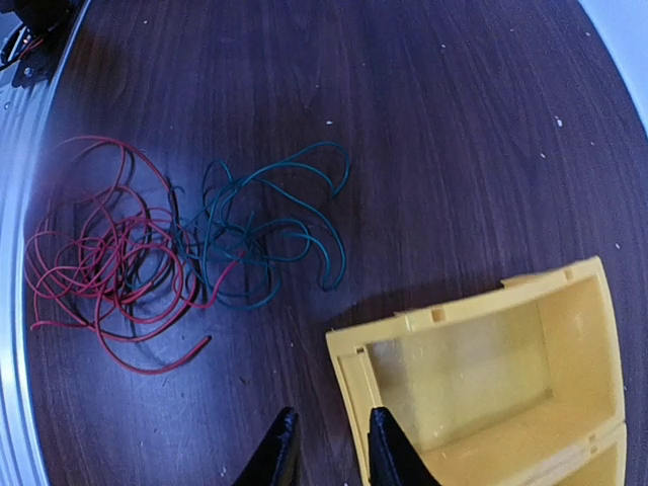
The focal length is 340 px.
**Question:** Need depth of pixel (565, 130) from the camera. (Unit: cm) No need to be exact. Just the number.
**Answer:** 28

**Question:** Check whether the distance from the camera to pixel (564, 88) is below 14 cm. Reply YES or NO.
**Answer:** NO.

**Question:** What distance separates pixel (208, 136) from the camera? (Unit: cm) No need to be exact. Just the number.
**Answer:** 26

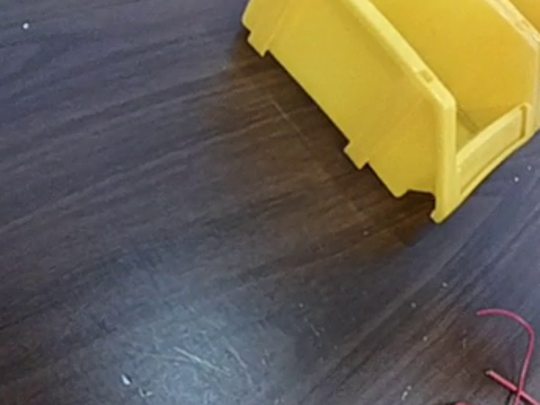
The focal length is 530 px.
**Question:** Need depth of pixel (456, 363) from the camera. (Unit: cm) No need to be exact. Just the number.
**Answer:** 25

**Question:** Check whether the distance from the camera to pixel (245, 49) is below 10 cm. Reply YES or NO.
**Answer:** NO.

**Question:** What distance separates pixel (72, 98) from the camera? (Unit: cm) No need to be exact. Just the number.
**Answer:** 26

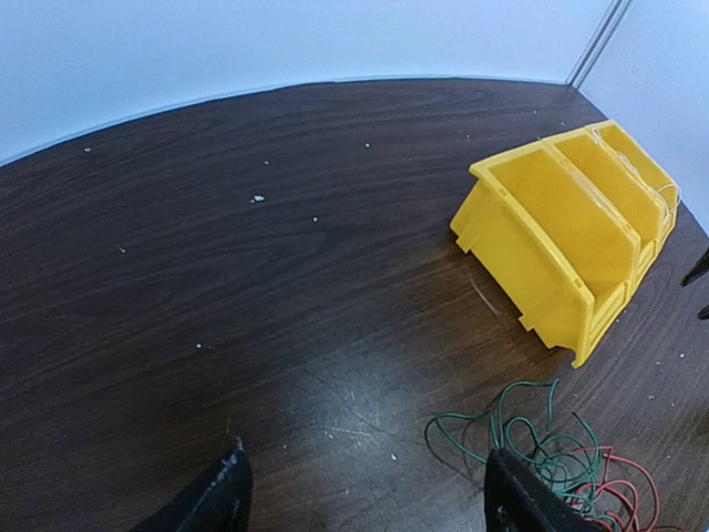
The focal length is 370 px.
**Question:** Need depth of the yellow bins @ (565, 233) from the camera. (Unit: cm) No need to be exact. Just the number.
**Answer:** 34

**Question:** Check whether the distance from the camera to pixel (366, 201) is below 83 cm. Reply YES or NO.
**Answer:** YES.

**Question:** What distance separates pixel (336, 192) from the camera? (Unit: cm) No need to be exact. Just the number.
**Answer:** 34

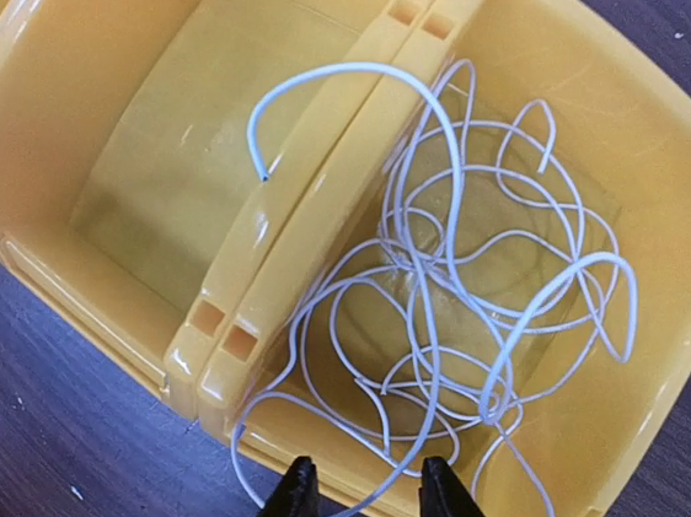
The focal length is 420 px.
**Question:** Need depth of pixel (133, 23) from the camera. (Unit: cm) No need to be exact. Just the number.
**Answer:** 14

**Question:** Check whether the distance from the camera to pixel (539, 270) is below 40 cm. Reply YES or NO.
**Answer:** YES.

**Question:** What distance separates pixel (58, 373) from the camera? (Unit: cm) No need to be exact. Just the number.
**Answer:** 18

